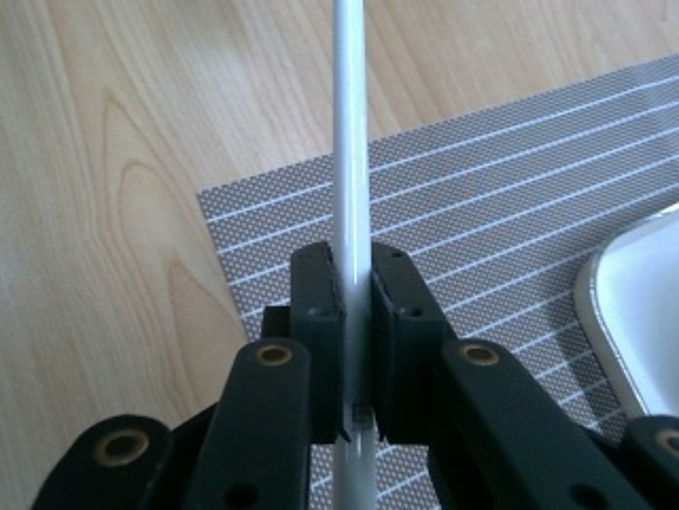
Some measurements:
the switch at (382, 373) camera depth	Not in view.
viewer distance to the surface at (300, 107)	7.6 inches.
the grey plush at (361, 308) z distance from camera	Can't see any grey plush.
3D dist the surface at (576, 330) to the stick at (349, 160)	5.8 inches.
